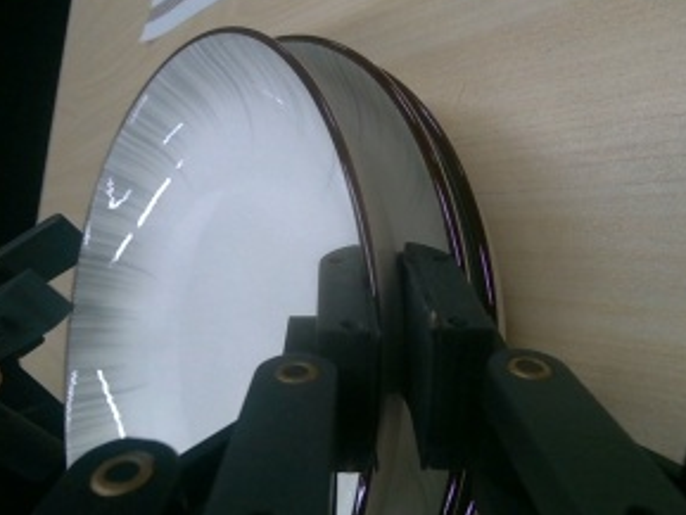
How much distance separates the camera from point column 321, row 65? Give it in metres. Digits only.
0.139
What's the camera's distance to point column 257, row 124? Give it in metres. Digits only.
0.185
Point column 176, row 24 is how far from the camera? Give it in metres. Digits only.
0.316
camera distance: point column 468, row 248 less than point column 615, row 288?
yep
